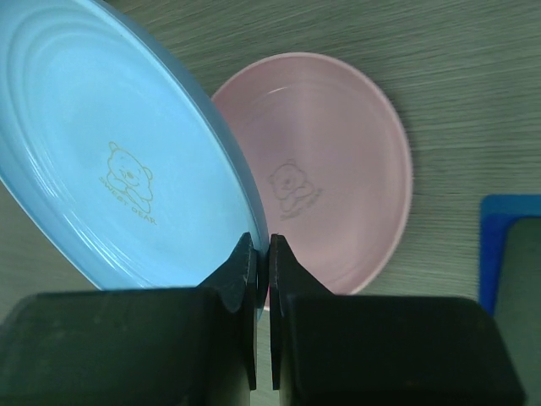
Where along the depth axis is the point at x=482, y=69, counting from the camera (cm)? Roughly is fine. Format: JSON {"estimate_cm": 21}
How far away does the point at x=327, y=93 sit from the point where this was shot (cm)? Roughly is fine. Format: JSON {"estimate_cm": 26}
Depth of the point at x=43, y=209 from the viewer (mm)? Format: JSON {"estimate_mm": 222}
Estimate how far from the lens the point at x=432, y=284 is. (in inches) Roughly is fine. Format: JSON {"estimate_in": 9}
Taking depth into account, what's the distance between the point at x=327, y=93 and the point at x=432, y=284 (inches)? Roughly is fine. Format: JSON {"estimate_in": 6}
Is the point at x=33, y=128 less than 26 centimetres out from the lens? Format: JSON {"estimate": true}
